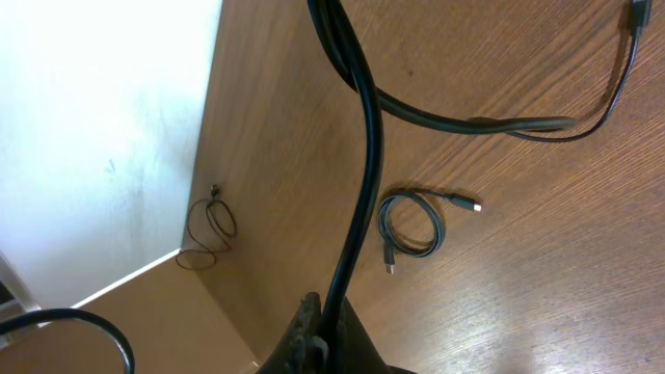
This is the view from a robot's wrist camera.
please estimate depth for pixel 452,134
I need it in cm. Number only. 34.4
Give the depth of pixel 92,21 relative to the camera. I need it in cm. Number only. 42.1
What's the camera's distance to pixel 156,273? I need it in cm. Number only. 100.5
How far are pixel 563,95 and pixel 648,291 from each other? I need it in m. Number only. 0.182
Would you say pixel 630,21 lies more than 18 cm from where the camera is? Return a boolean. True
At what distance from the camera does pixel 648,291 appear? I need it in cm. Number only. 28.3
